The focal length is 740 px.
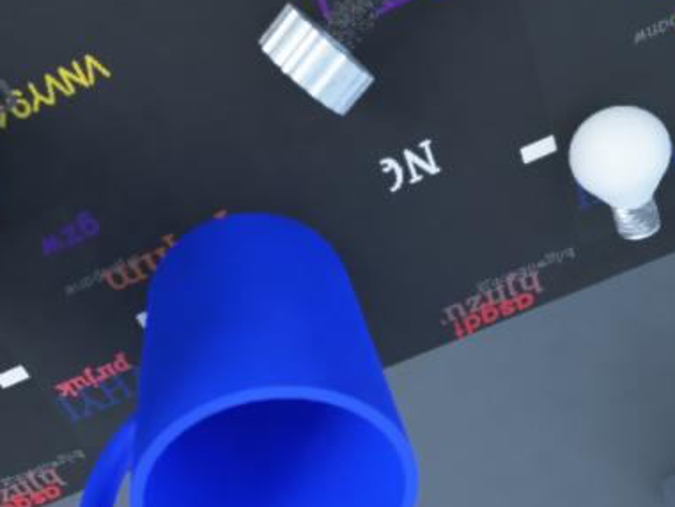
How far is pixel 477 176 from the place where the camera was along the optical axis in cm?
23.3

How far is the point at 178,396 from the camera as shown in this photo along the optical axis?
0.517 feet

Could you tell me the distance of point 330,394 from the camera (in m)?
0.154

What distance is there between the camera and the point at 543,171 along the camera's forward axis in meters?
0.237

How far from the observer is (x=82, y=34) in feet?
0.635

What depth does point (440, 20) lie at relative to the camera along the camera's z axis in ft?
0.687

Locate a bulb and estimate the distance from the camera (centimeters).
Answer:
[622,165], 21.1 centimeters

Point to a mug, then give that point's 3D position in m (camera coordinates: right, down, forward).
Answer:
[263, 460], at (-0.022, 0.062, 0.220)

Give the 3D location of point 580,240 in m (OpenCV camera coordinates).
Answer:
(0.079, -0.004, 0.251)

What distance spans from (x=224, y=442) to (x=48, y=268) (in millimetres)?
76

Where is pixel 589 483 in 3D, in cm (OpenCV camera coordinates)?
(56.6, 52.0, 171.3)

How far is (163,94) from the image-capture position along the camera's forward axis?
0.205 metres

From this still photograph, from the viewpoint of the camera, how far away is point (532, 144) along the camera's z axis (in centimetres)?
23.2

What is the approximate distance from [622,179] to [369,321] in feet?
0.291

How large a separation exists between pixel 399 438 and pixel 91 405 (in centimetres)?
13.1
